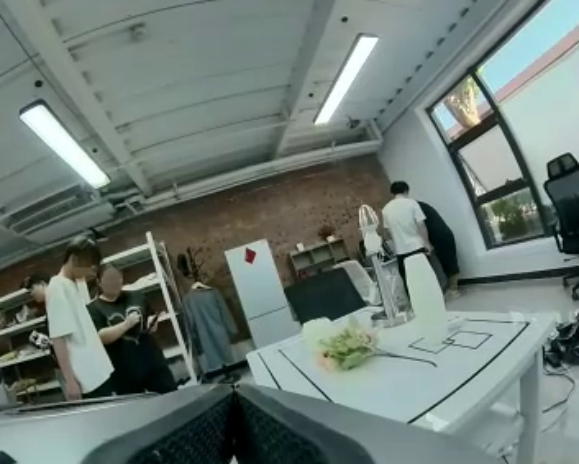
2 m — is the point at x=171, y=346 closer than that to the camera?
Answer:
No.
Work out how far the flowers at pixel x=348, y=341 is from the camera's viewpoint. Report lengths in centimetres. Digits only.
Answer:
54.0
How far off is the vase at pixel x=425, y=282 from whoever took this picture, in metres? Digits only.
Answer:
0.541
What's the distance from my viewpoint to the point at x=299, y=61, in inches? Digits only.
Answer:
86.3
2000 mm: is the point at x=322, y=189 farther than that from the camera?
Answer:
Yes.
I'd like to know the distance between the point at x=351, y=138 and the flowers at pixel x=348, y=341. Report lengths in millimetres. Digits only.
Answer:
4259
